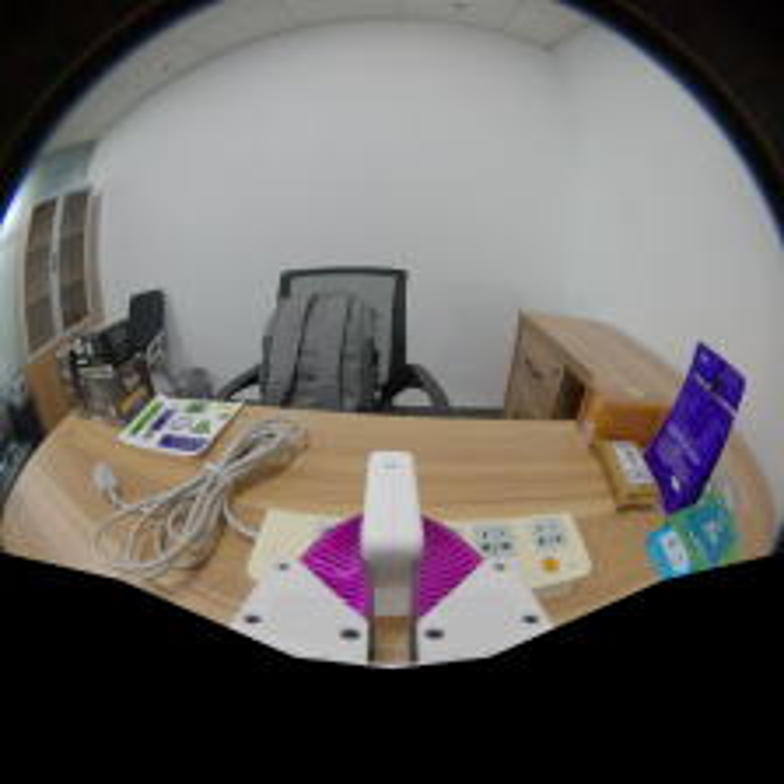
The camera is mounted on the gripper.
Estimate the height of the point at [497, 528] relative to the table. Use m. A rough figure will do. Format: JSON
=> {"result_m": 0.03}
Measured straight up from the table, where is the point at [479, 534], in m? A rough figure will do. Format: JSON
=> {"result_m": 0.03}
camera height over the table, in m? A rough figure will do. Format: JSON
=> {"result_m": 0.23}
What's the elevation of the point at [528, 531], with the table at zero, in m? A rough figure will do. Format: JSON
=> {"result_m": 0.03}
